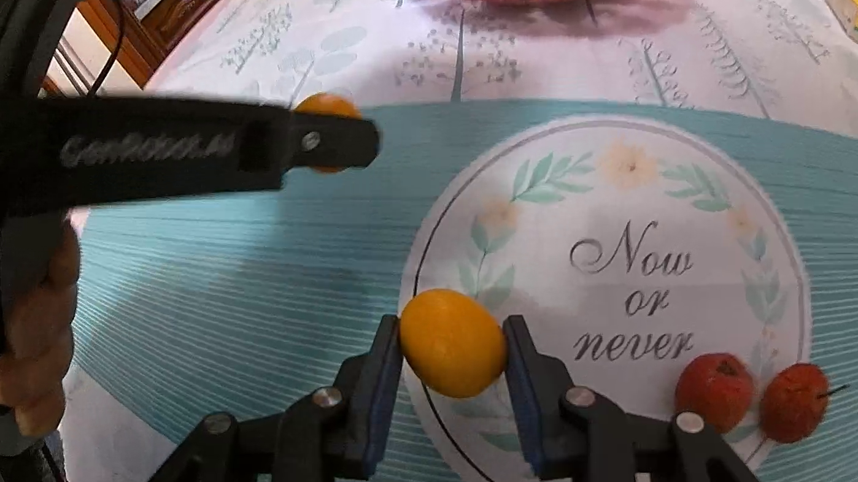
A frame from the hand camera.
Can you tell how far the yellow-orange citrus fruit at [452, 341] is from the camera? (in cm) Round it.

about 11cm

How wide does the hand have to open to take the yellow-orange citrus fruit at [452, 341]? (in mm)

about 29mm

